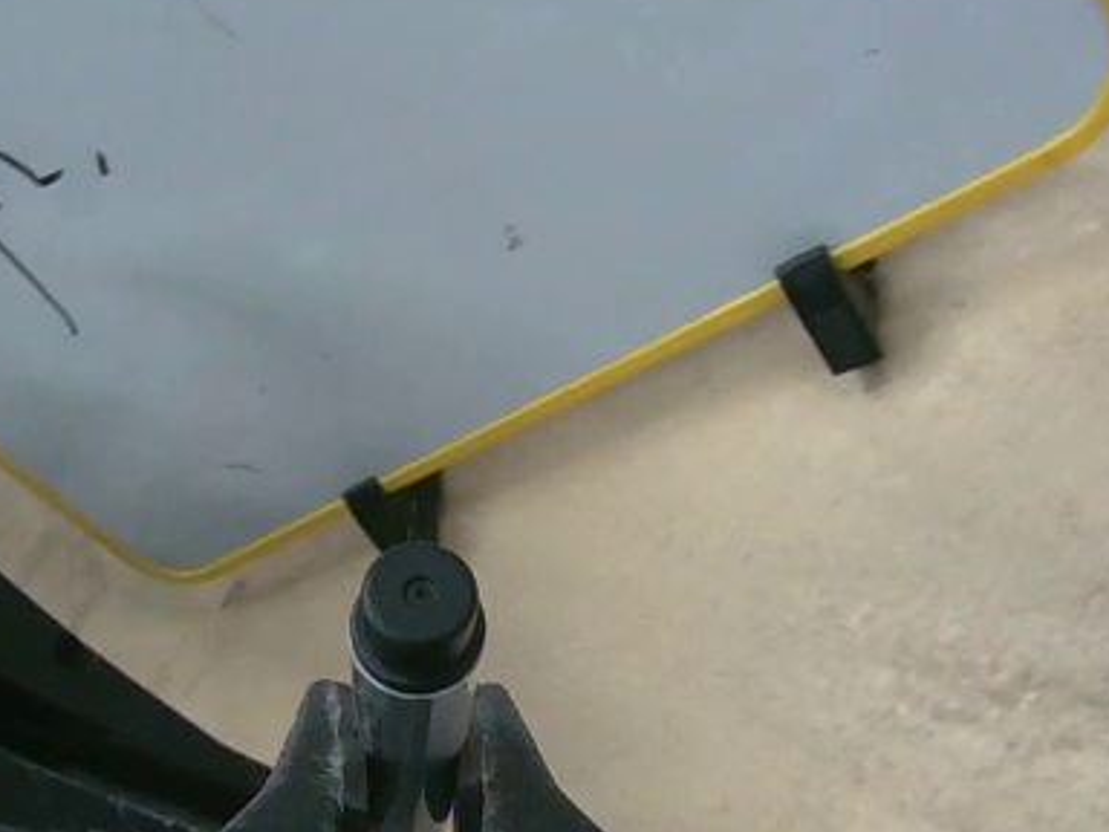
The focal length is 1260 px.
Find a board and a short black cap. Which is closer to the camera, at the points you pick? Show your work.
Board: at (258, 166), depth ≈ 31.4 cm
Short black cap: at (420, 608), depth ≈ 9.5 cm
Comparison: 9.5 < 31.4
Answer: short black cap
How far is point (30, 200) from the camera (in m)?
0.340
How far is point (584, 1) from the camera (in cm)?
26.2
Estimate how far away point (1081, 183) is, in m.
0.281
